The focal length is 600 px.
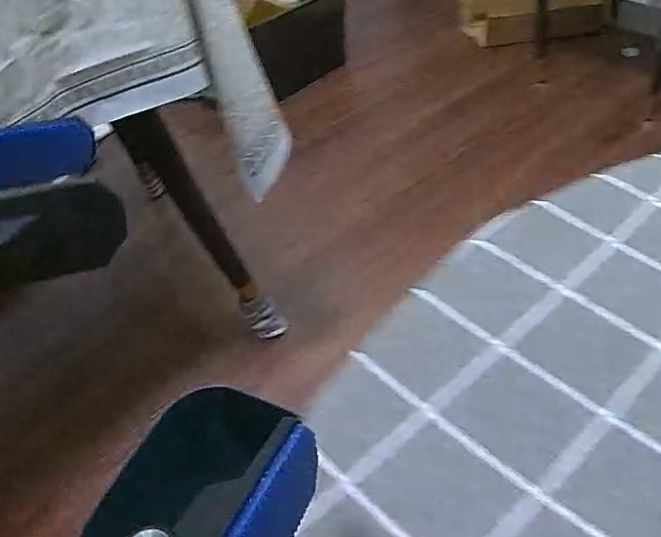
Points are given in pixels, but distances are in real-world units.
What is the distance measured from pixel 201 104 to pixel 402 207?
0.783 metres

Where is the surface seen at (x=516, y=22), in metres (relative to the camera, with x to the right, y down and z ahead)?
(0.477, -0.676, 1.486)

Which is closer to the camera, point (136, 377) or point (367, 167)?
point (136, 377)

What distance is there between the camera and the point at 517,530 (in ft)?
0.450

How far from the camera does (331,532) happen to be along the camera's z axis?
0.488ft

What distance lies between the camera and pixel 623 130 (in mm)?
1140

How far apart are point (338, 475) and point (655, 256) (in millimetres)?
135

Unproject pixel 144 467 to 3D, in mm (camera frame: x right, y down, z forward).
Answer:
(-167, 164, 479)

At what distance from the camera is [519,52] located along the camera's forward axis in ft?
4.871

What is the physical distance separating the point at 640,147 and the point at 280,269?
0.753 meters

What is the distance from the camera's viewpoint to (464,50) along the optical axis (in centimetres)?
154.4

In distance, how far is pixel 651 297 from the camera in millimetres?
180

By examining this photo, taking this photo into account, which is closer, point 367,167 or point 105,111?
point 105,111

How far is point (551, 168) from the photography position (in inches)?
42.84

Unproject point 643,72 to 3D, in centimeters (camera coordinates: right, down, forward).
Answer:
(77.1, -50.7, 131.2)

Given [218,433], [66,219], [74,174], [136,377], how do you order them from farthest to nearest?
[136,377] → [218,433] → [74,174] → [66,219]

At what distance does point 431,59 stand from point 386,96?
234mm

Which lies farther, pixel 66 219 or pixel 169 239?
pixel 169 239

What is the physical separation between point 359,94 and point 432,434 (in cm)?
137.6

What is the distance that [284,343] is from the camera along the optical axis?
35.89 inches

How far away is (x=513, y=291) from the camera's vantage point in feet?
0.645

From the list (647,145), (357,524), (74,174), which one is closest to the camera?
(357,524)

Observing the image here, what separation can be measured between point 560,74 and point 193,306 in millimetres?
1029
